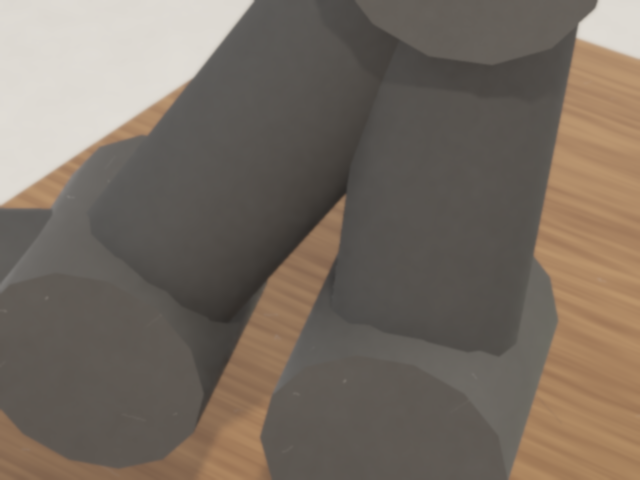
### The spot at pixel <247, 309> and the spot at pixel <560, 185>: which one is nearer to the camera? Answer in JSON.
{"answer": "spot at pixel <247, 309>"}

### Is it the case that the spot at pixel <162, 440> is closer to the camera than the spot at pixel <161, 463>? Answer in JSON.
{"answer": true}

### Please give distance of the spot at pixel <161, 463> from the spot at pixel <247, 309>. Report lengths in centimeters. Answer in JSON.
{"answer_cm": 18.2}

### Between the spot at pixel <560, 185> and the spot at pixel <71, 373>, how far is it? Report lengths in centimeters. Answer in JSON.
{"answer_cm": 48.3}

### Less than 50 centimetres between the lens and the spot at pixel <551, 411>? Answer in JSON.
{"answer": false}

